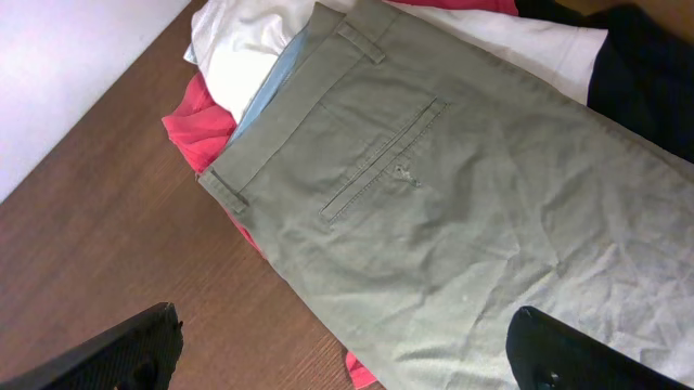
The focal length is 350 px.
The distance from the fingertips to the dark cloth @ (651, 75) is 326 mm.
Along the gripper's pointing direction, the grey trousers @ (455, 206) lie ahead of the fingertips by 166 mm.
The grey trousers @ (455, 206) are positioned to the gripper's right.
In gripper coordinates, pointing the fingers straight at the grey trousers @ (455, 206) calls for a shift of 83 mm right and 47 mm down.
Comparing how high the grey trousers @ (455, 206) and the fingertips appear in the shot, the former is higher.
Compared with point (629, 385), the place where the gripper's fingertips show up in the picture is higher.
